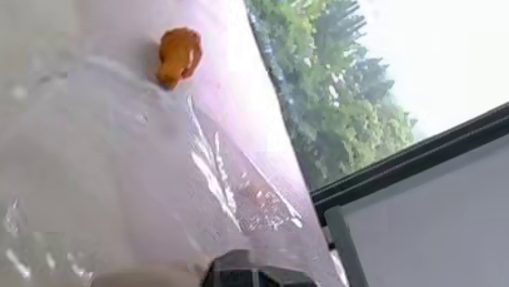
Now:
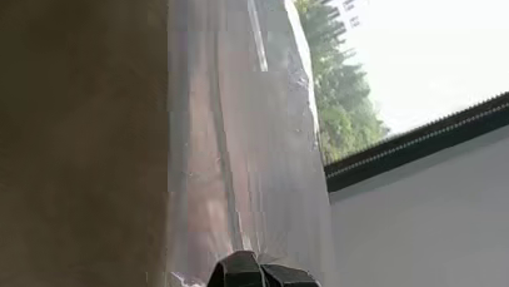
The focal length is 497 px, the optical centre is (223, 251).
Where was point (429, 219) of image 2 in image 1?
[472, 212]
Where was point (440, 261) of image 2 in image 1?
[486, 253]
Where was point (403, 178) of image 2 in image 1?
[442, 172]
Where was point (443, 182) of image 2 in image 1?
[484, 174]
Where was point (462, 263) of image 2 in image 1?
[508, 254]
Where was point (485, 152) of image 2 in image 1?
out of view
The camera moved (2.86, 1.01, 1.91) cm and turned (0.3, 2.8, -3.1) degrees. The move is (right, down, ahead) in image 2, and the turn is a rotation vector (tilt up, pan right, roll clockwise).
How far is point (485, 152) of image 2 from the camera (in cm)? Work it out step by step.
Match in image 1: out of view, so can't triangulate
Depth ≈ 64.3 cm
